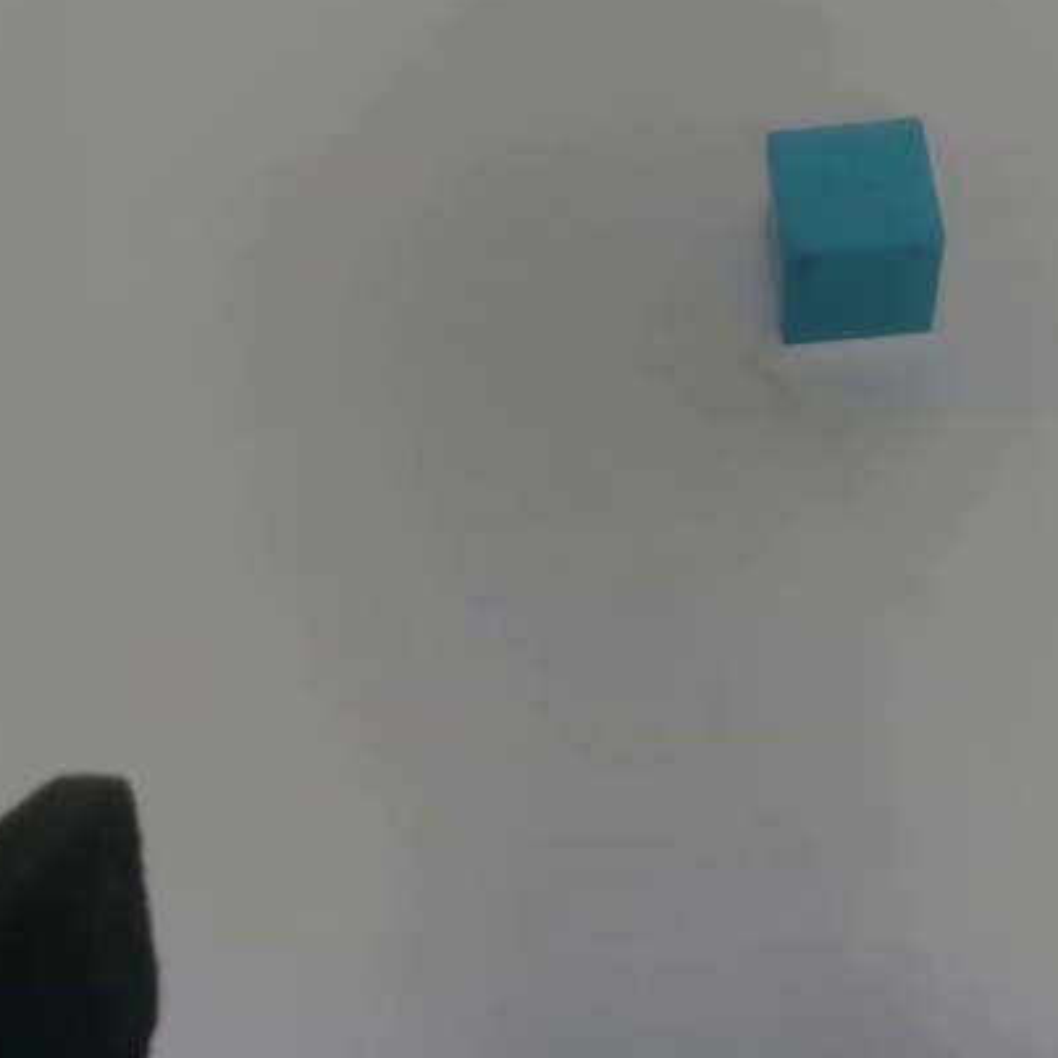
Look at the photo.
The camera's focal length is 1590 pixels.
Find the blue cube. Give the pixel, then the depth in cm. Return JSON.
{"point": [857, 229], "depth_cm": 38.8}
